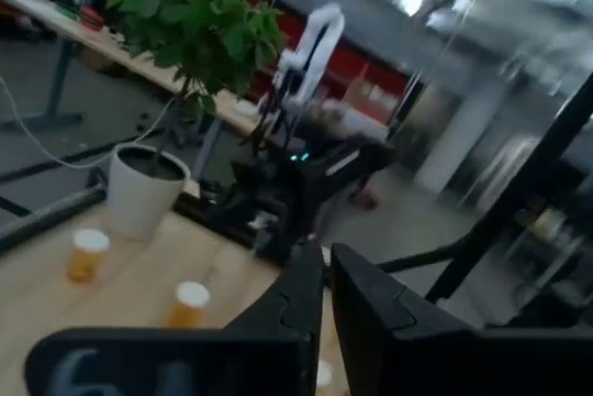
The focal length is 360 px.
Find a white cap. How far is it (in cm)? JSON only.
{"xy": [192, 293], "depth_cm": 49.6}
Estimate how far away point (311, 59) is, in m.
2.270
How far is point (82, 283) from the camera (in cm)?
50.7
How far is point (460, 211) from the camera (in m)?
4.637
